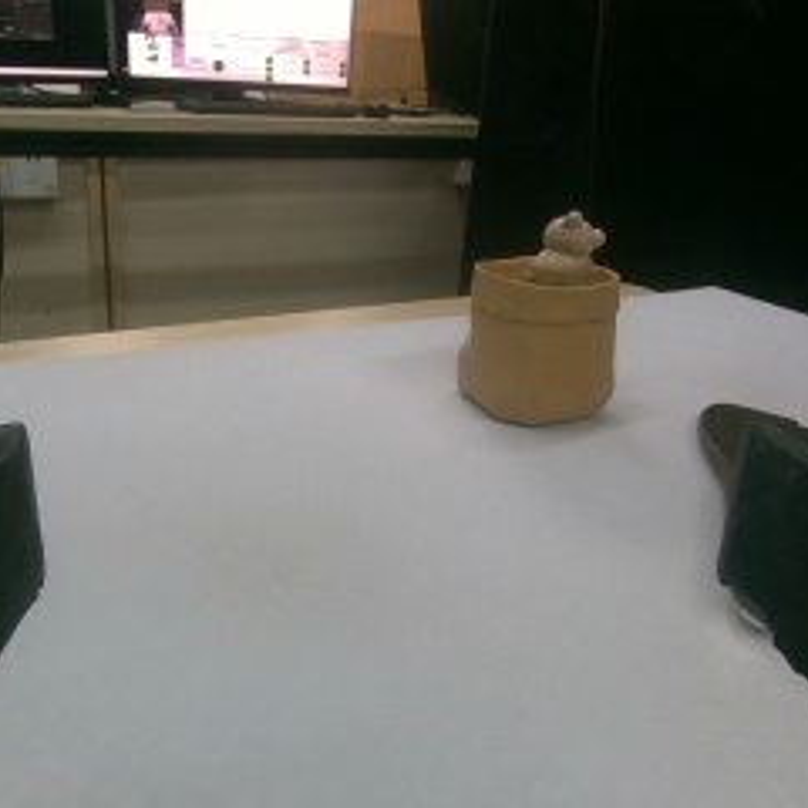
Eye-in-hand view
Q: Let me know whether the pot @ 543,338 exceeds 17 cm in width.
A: No
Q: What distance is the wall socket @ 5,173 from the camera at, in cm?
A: 133.2 cm
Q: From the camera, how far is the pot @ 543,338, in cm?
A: 36.7 cm
